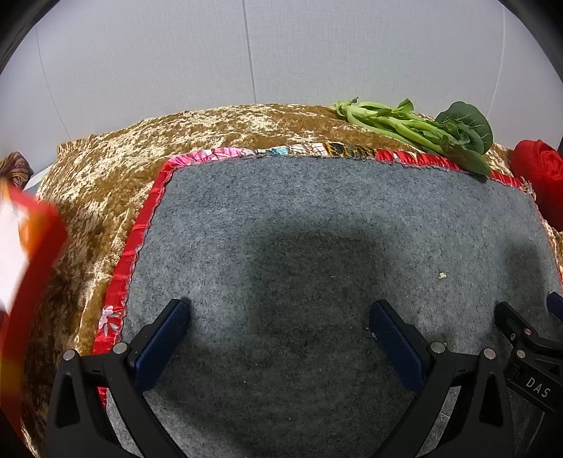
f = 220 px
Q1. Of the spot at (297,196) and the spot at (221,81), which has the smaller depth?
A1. spot at (297,196)

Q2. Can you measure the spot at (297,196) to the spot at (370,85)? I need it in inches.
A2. 8.3

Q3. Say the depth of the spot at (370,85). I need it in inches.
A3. 8.1

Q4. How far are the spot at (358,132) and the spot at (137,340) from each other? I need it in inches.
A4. 8.8

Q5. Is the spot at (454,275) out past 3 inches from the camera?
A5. yes

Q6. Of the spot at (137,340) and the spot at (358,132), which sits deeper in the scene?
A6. spot at (358,132)

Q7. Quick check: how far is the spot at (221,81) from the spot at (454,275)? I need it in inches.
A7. 12.1

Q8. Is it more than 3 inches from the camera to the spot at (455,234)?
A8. yes

